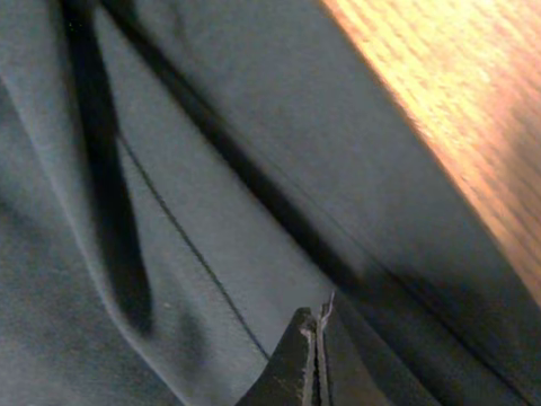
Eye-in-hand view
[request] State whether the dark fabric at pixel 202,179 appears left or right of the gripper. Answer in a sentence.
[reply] For alignment with the dark fabric at pixel 202,179, the direction of travel is left.
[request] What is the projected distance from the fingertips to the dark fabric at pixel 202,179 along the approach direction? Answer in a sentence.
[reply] To be level with the dark fabric at pixel 202,179, the gripper must still advance 4.7 centimeters.
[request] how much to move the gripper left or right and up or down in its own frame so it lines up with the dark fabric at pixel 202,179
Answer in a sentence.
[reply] The in-plane displacement from the gripper axis to the dark fabric at pixel 202,179 amounts to 4.0 centimeters left and 2.5 centimeters up.
